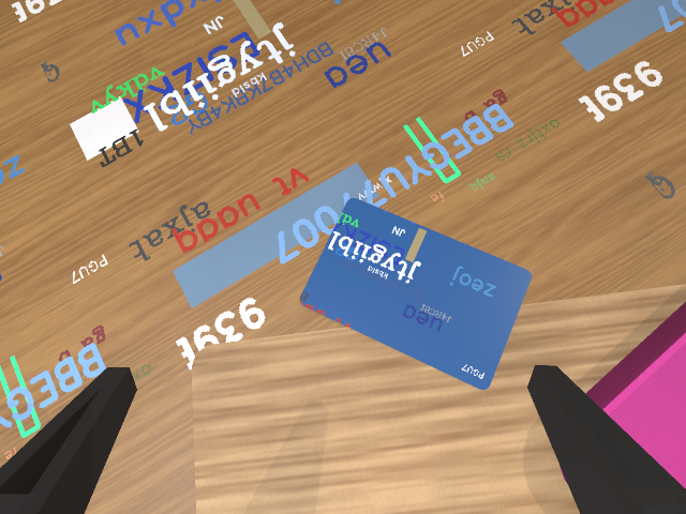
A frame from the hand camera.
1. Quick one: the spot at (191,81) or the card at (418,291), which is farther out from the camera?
spot at (191,81)
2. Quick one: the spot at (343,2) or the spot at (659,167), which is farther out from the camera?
spot at (343,2)
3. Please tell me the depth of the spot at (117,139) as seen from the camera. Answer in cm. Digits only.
21.4
